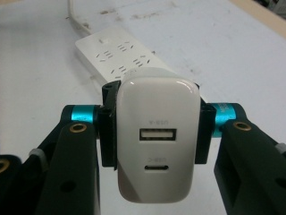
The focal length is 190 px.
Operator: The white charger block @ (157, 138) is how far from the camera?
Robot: 8.4 centimetres
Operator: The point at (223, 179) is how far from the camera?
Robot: 7.7 centimetres
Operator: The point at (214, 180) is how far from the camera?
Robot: 21.9 centimetres
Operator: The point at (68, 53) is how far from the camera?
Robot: 33.7 centimetres
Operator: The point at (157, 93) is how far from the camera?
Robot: 7.8 centimetres
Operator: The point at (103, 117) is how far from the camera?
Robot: 8.4 centimetres
